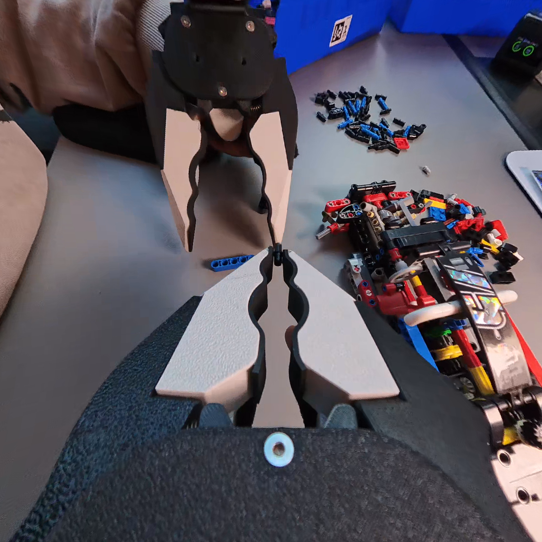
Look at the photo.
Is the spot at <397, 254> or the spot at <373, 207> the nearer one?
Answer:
spot at <397, 254>
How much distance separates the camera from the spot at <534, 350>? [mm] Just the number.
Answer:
201
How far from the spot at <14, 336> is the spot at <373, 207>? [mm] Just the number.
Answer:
300
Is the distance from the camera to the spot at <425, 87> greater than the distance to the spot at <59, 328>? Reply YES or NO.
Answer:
YES
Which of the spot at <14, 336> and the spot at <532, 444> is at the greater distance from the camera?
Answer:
spot at <14, 336>
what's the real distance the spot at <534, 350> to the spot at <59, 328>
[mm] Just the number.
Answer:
384
